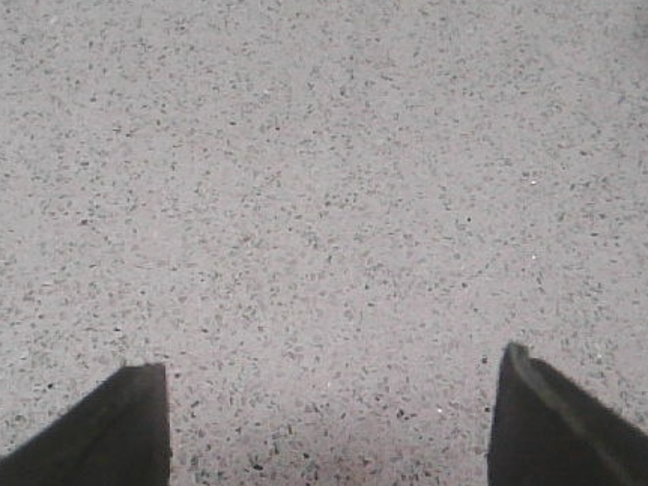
Operator: Is pixel [110, 334] nearer to the point the photo was taken from than pixel [233, 53]?
Robot: Yep
Operator: Now determine: pixel [388, 423] or pixel [5, 83], which is farther from the camera? Reply in plain English.
Robot: The farther one is pixel [5, 83].
Operator: Tell me: pixel [417, 435] or pixel [369, 217], which is nearer the camera? Reply in plain English.
Robot: It's pixel [417, 435].
Operator: Range to pixel [522, 66]? (in centimeters) Reply in plain English.
Robot: The camera is 36.9 cm from pixel [522, 66].
Operator: Straight-line distance, pixel [233, 53] to pixel [522, 66]? (in centimeters) Reply in plain English.
Robot: Best guess: 14.4 cm.
Operator: So how far is pixel [369, 217] from pixel [417, 435]? (in centimeters) Reply in plain English.
Robot: ~9.5 cm
